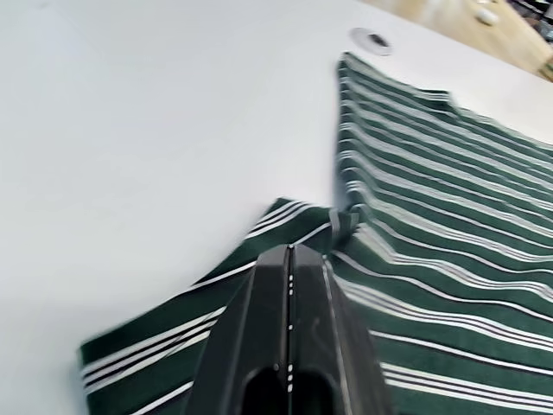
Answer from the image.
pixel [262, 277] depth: 72mm.
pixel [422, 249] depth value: 181mm.
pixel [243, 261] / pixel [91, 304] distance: 71mm.
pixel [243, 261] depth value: 129mm.
